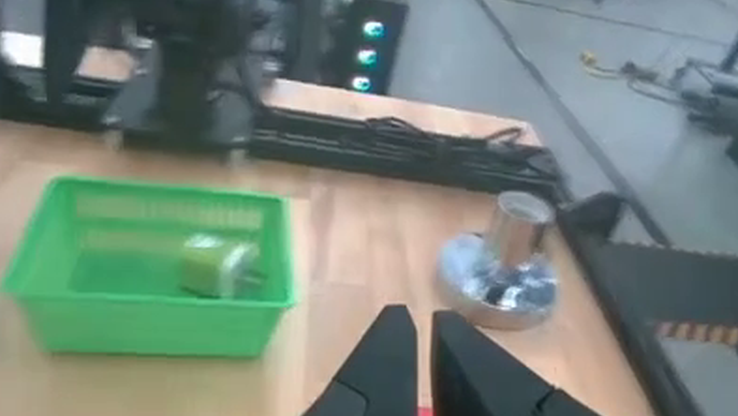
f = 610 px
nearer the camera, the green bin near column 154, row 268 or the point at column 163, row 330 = the point at column 163, row 330
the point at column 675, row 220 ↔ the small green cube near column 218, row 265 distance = 256.9 cm
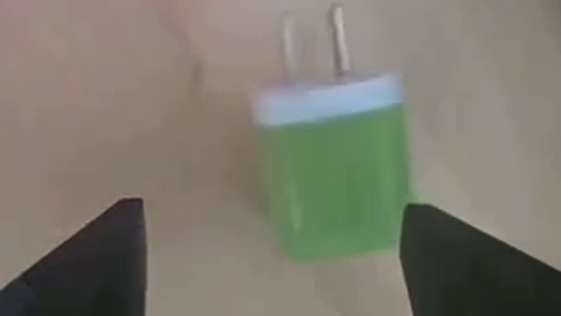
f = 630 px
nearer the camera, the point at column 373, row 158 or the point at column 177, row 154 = the point at column 373, row 158
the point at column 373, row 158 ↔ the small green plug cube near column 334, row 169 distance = 0.9 cm
